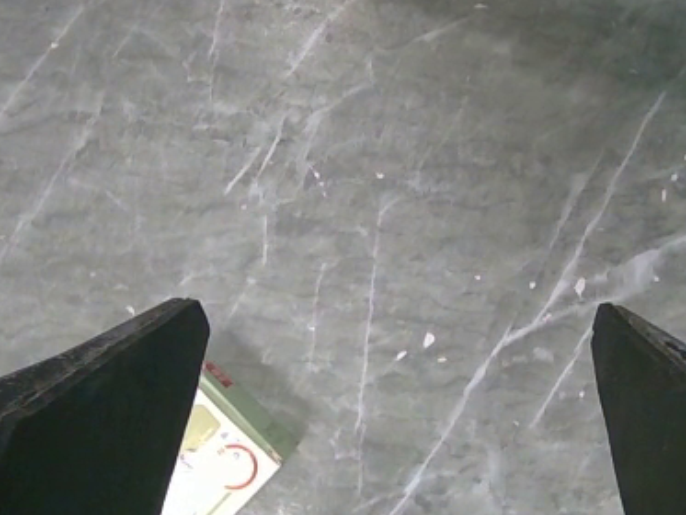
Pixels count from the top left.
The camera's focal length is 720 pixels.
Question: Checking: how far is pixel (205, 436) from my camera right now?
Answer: ~27.7 cm

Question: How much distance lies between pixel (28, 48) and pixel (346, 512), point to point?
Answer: ~24.1 cm

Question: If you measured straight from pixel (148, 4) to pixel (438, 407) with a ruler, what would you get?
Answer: ~21.3 cm

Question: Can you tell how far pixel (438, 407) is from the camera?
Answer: ~30.1 cm

